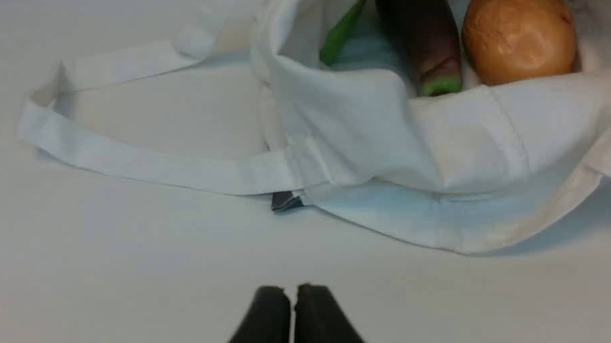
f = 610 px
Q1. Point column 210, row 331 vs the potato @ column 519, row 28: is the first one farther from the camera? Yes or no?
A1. No

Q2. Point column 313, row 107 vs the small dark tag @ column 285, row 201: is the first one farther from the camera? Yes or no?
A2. No

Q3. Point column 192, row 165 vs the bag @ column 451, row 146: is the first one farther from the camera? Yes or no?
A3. Yes

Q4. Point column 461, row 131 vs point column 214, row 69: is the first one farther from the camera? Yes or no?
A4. No

